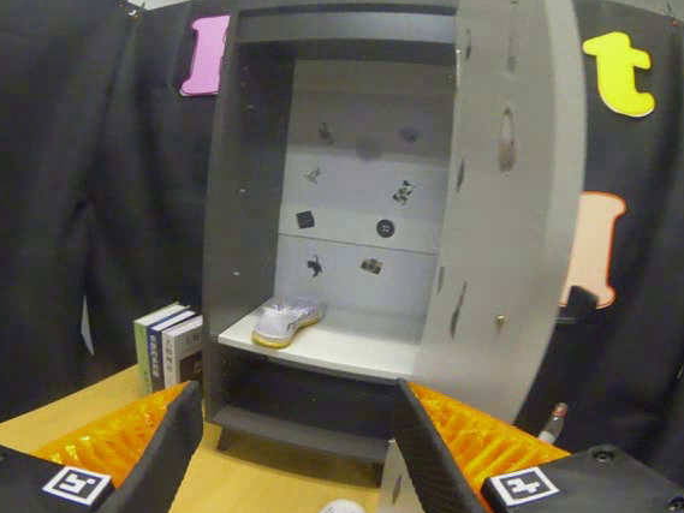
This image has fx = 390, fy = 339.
> So how far away from us is the shoe cabinet at (251, 183) in this picture in cm? Roughly is fine.
66 centimeters
> I need the actual distance from the spot at (317, 501) to the shoe cabinet at (251, 183), not the on-screen one. (in cm) Roughly is fine.
66 centimeters
> Estimate how far from the lens the spot at (317, 501) is. (in cm) Roughly is fine.
57 centimeters
> Range to the spot at (119, 36) in cm? Roughly is fine.
89 centimeters
